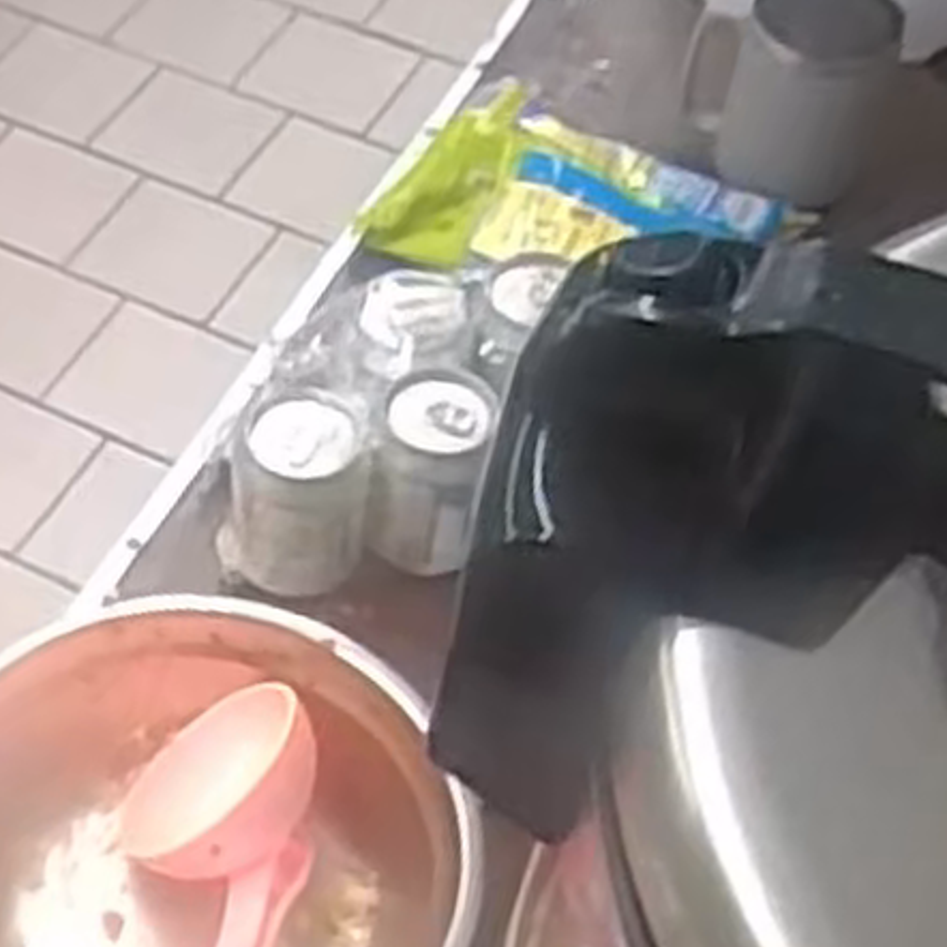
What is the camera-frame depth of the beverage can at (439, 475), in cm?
79.4
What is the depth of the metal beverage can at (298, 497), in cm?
78.1
